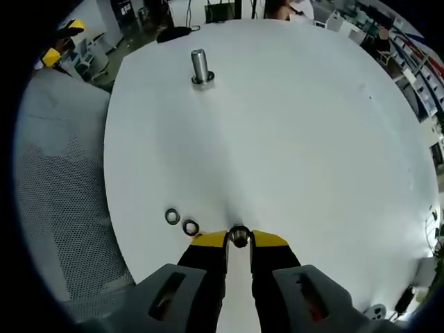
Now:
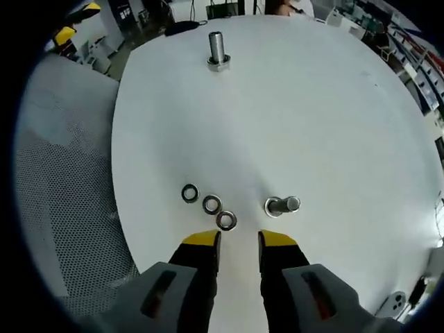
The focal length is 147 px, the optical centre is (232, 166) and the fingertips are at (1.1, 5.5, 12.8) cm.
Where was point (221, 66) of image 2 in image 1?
[205, 86]
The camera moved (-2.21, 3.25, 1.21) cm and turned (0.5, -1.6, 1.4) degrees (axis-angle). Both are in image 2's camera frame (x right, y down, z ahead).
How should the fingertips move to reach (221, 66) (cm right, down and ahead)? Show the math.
In image 1: (205, 86)
Lens distortion: too large to triangulate
Depth by eye ≈ 18.6 cm
Right of the camera ≈ -1.7 cm
Down from the camera ≈ -15.2 cm
From the fingertips = (right, down, depth) - fingertips = (-1.7, -15.2, 18.6) - (1.1, 5.5, 12.8) = (-2.8, -20.7, 5.8) cm
Is that point where the fingertips would close? no
